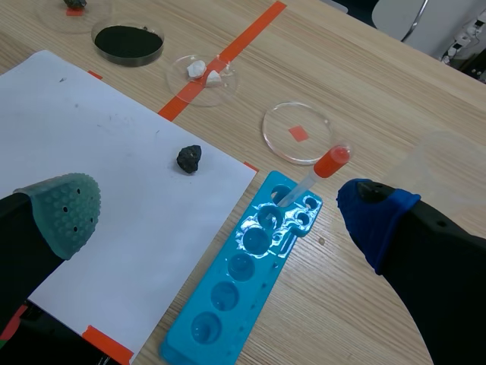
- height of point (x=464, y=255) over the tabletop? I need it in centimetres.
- Approx. 21 centimeters.
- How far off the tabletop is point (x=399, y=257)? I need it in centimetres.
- Approx. 19 centimeters.
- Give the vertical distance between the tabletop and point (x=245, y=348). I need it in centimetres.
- Approx. 0 centimeters.
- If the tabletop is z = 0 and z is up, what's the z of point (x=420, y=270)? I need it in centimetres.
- Approx. 20 centimeters.
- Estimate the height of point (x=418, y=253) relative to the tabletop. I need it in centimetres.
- Approx. 20 centimeters.
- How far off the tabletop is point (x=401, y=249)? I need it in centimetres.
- Approx. 19 centimeters.
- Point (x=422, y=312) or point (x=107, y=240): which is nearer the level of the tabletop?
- Point (x=107, y=240).
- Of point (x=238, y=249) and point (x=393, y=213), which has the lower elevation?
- Point (x=238, y=249).
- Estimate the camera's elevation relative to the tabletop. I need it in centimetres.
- Approx. 27 centimeters.
